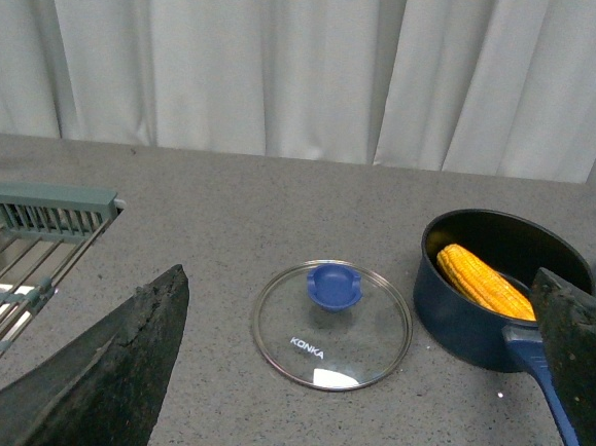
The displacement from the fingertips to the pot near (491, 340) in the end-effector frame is fifteen centimetres to the right, twenty-three centimetres down and eighteen centimetres forward.
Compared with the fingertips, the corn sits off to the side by fifteen centimetres to the right.
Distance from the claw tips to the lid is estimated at thirty-five centimetres.
